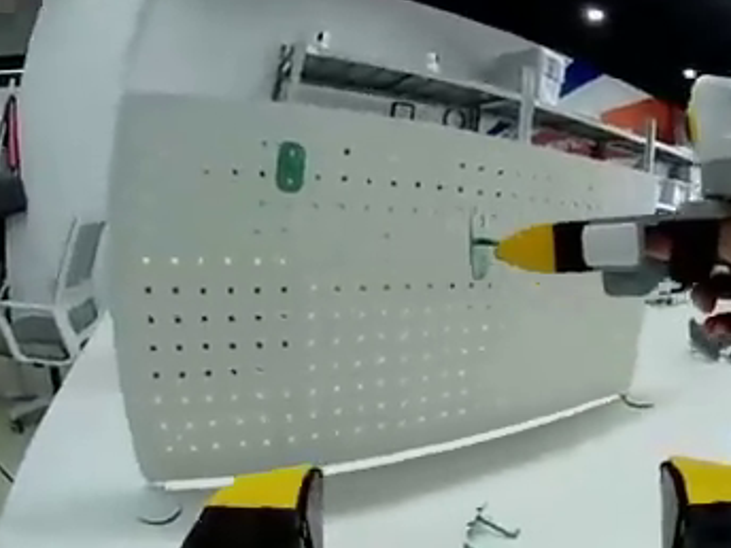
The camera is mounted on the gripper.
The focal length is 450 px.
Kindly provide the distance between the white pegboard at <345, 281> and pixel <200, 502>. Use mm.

approximately 271mm

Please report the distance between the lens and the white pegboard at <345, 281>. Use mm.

approximately 436mm

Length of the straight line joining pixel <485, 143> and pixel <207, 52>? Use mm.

approximately 2606mm

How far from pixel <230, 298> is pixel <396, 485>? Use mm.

approximately 252mm

